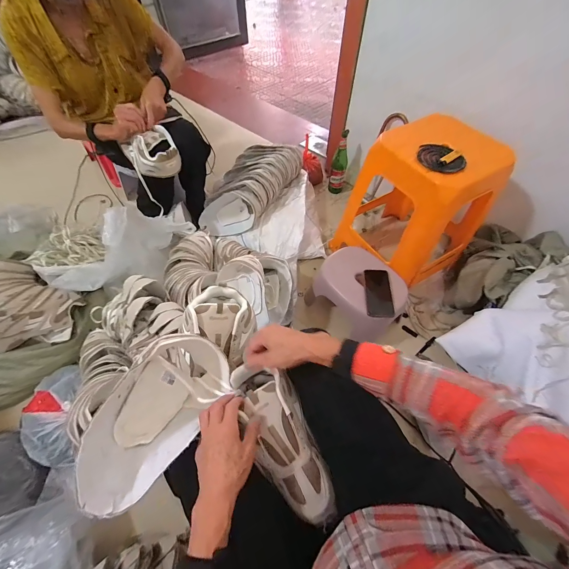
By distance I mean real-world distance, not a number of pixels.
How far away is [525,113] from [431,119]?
2.290 ft

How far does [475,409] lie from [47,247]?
128.7cm

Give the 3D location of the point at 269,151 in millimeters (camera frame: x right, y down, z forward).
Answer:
(-65, -572, 1169)

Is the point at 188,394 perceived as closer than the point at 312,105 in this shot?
Yes

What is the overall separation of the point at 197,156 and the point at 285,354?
0.90 metres

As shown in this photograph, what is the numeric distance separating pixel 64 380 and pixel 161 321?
0.43 m

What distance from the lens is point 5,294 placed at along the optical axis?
0.81 meters

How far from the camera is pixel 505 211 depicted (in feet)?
3.72

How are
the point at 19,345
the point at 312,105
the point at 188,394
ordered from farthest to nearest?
the point at 312,105 > the point at 19,345 > the point at 188,394

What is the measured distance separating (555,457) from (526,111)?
56.39 inches

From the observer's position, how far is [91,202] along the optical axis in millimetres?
1350

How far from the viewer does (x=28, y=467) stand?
0.71 meters

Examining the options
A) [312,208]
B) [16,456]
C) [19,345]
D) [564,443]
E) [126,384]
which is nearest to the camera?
[564,443]

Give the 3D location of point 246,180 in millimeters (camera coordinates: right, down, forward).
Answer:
(-148, -406, 1059)

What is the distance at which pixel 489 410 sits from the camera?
0.27 meters

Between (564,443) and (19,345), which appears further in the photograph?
(19,345)

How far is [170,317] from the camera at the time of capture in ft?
2.21

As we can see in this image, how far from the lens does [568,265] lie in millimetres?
856

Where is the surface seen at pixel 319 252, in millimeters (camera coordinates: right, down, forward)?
(141, -131, 1113)

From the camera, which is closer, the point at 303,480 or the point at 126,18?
the point at 303,480

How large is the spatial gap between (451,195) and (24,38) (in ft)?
4.20

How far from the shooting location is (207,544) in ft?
0.97

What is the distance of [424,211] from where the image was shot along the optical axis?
0.73 m
